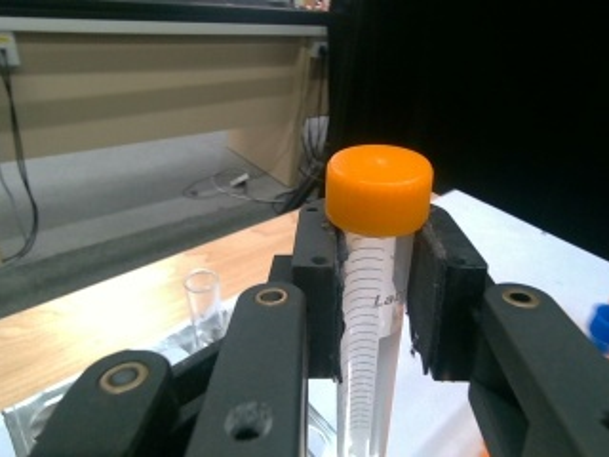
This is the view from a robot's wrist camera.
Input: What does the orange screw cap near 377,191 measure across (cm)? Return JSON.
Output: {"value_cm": 2.3}
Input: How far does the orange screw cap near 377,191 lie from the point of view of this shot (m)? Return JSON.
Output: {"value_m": 0.086}
